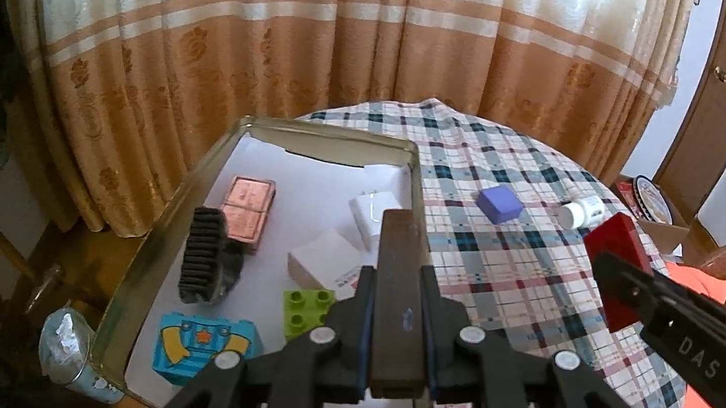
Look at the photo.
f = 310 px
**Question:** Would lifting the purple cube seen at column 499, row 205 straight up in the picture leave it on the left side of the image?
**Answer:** no

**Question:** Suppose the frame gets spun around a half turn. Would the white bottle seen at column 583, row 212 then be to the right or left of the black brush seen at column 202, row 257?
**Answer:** left

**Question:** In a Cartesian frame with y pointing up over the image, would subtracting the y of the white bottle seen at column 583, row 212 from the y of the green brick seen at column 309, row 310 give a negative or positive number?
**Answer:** negative

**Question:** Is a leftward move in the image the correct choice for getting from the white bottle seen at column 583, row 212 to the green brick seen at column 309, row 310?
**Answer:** yes

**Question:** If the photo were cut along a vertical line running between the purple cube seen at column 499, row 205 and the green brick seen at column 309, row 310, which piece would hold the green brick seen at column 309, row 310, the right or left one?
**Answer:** left

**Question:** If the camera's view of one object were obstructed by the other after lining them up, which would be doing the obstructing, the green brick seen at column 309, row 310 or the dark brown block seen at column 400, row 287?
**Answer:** the dark brown block

